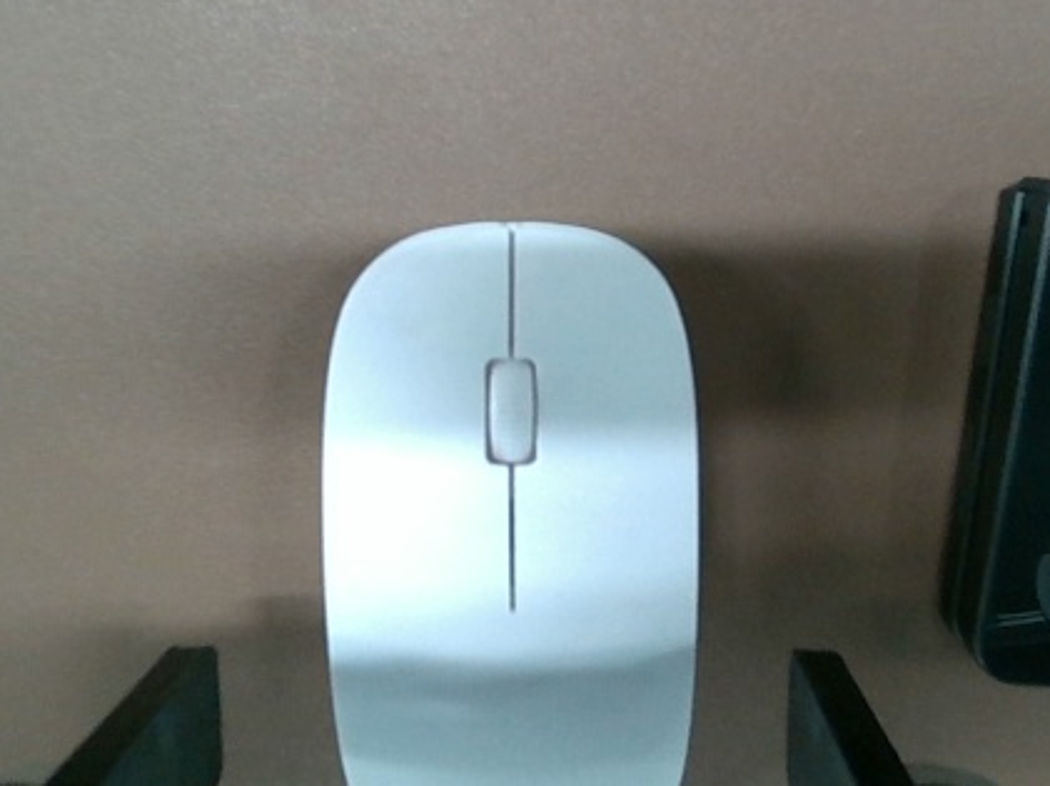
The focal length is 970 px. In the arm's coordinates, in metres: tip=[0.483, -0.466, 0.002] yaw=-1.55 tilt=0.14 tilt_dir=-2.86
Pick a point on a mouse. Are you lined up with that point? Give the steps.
Mouse: at (510, 560)
Going straight down, the gripper lands at: (505, 673)
Gap right in the image: about 0.003 m
Gap up in the image: about 0.025 m
Image right, in the arm's axes = (cos(yaw), sin(yaw)) = (cos(-1.55), sin(-1.55)) = (0.021, -1.000)
Image up, in the arm's axes = (-sin(yaw), cos(yaw)) = (1.000, 0.021)
Move = gap right * image right + gap up * image up = 0.003 * (0.021, -1.000) + 0.025 * (1.000, 0.021) = (0.025, -0.002) m
New position = tip + move = (0.483, -0.466) + (0.025, -0.002) = (0.508, -0.468) m
Distance to move = sqrt(0.025^2 + (-0.002)^2) = 0.025 m
Lined up (within 0.02 m)? 0.025 >= 0.02, so no
